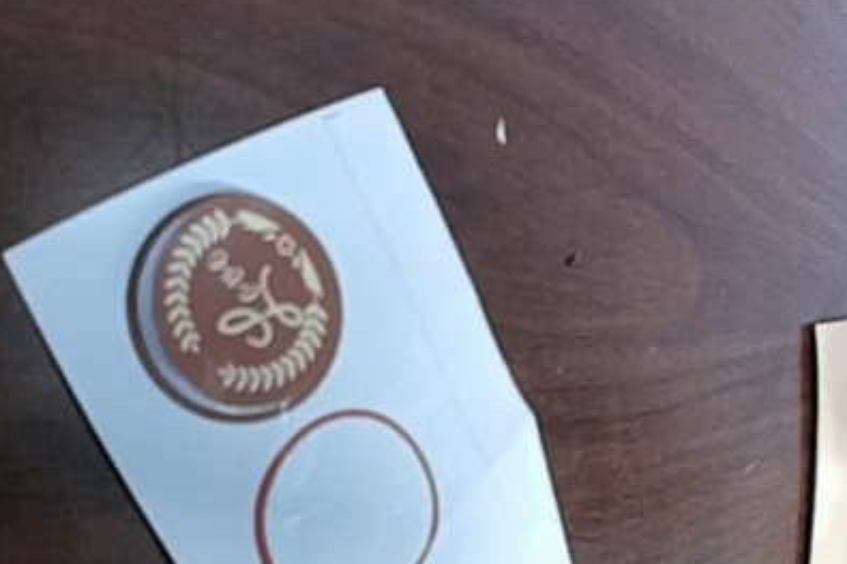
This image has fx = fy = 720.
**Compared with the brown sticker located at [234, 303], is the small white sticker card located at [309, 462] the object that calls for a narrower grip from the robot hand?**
no

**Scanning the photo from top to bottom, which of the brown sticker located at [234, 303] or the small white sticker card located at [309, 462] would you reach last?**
the small white sticker card

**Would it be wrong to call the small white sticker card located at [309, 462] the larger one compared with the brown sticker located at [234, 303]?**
no

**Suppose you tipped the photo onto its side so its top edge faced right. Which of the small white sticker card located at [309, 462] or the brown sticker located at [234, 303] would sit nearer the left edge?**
the small white sticker card

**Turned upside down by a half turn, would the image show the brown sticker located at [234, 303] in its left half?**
no

